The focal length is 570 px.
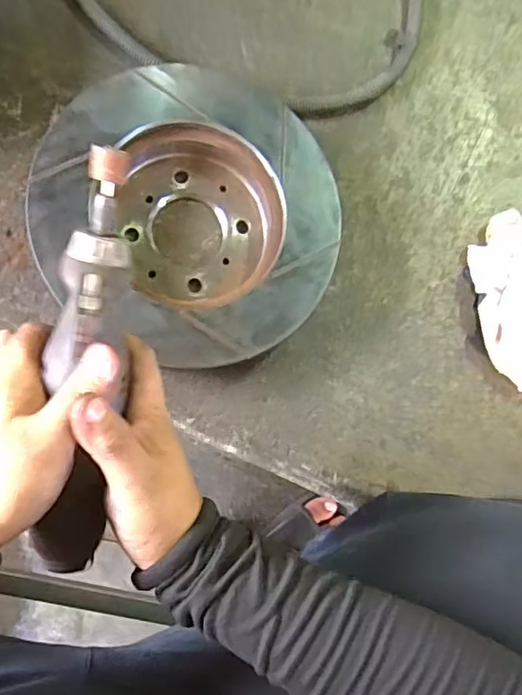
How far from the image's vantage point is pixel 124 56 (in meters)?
0.56

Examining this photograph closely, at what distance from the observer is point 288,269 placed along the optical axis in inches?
19.42

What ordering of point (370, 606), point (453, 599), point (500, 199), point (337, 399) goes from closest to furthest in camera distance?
point (370, 606), point (453, 599), point (337, 399), point (500, 199)

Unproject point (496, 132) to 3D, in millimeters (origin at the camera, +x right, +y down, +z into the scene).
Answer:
(238, -214, 611)

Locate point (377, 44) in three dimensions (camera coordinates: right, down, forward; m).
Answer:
(0.113, -0.292, 0.597)

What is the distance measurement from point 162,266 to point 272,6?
282mm

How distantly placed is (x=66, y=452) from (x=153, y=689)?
0.599 ft

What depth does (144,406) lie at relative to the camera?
0.978 feet

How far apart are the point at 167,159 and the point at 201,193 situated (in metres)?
0.04

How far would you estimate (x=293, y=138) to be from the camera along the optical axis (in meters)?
0.52

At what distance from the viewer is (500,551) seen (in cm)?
35.8

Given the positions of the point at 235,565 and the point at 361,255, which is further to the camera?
the point at 361,255

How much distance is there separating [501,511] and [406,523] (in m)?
0.06

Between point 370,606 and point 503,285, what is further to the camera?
point 503,285

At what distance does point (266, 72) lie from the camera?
57.6 cm

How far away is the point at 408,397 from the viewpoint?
542 millimetres

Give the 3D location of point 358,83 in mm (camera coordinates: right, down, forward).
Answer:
(93, -253, 587)

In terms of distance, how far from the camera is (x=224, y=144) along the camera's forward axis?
0.51 m

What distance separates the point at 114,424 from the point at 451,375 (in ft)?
1.29

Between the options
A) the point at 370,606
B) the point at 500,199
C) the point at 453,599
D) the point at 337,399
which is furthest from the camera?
the point at 500,199

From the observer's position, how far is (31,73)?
53.2 cm

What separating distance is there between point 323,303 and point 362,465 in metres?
0.16
